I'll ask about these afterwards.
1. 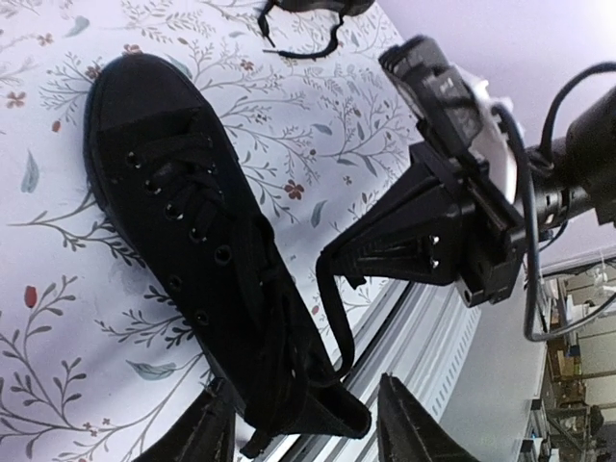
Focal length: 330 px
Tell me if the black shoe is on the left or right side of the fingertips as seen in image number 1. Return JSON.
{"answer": "left"}
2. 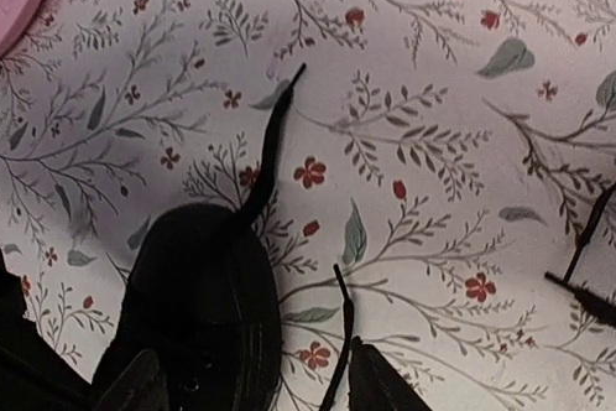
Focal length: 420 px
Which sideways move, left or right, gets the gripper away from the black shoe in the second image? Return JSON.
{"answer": "right"}
